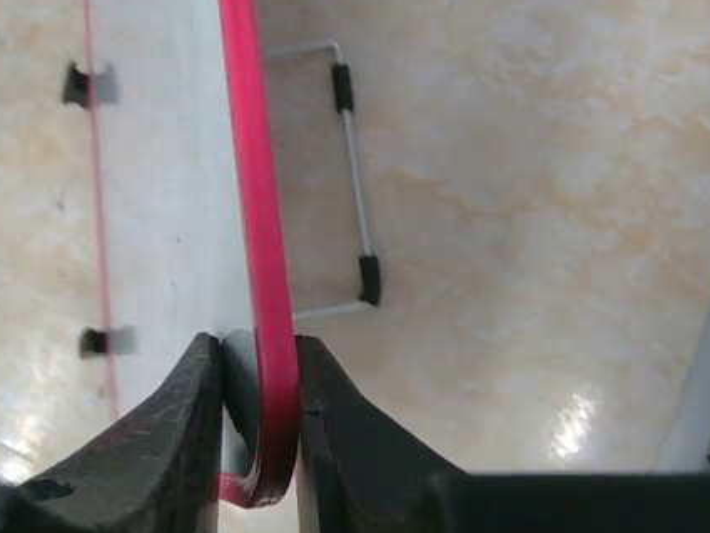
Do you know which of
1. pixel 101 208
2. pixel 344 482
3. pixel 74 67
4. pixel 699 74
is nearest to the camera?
pixel 344 482

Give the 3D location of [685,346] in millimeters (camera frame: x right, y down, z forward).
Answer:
(155, 38, 357)

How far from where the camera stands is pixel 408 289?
1.254 ft

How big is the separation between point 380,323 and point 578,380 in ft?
0.330

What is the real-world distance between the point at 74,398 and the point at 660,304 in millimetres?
320

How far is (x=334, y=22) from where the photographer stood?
1.342ft

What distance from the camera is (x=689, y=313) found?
35.8 centimetres

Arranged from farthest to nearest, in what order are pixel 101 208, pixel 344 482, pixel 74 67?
pixel 74 67 → pixel 101 208 → pixel 344 482

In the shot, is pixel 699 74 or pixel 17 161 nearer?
pixel 699 74

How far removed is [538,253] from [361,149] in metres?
0.108

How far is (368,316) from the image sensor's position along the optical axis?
38.4 centimetres

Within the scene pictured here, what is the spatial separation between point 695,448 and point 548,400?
70 mm

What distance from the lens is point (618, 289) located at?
364mm

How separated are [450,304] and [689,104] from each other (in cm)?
15.3

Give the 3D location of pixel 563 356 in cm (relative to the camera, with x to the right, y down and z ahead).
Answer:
(10.1, 4.4, 36.5)

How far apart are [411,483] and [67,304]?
1.266 ft

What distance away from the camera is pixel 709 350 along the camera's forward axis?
1.179 ft

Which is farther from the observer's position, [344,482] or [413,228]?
[413,228]

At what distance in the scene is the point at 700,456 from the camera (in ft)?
1.181

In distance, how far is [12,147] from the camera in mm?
442

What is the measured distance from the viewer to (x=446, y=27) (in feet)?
1.301

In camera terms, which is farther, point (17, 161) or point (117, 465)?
point (17, 161)

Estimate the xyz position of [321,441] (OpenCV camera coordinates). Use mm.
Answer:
(-4, 22, 91)
